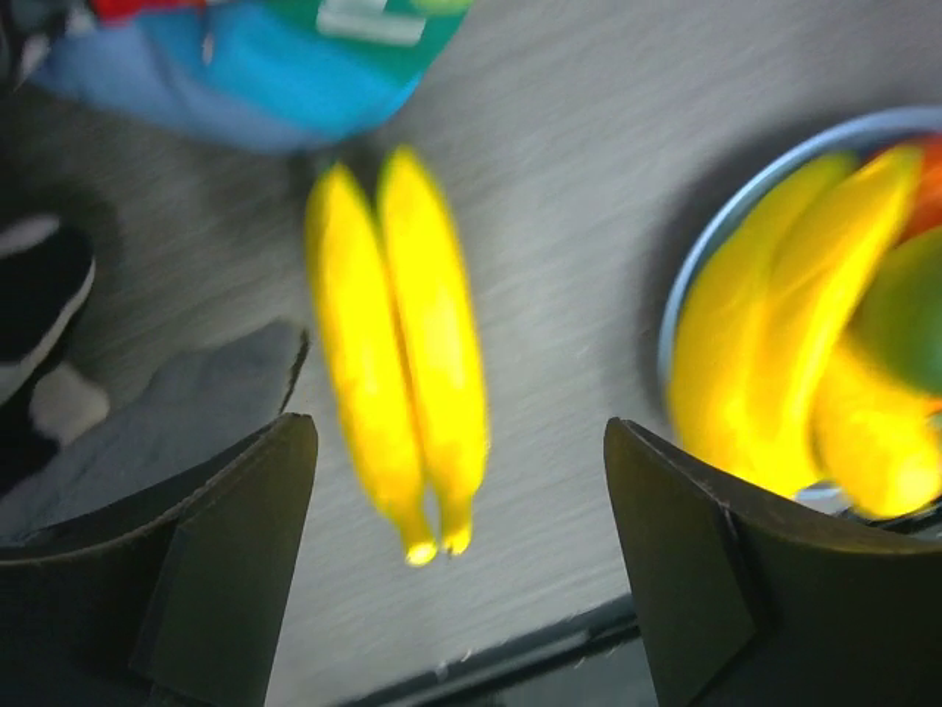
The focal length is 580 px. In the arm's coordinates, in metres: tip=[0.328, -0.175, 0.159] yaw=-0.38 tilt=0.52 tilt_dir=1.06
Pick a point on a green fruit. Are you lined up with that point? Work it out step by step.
Green fruit: pixel (898, 323)
Spot straight below the gripper: (444, 323)
Gap right in the image ≈ 0.180 m
Gap up in the image ≈ 0.003 m
Image right, in the arm's axes = (cos(yaw), sin(yaw)) = (cos(-0.38), sin(-0.38)) = (0.929, -0.371)
Image up, in the arm's axes = (-sin(yaw), cos(yaw)) = (0.371, 0.929)
Move = gap right × image right + gap up × image up = 0.180 × (0.929, -0.371) + 0.003 × (0.371, 0.929) = (0.168, -0.064) m
New position = tip + move = (0.328, -0.175) + (0.168, -0.064) = (0.496, -0.239) m
Length of the move = √(0.168² + (-0.064)²) = 0.180 m
Lined up (within 0.02 m)? 0.180 ≥ 0.02, so no
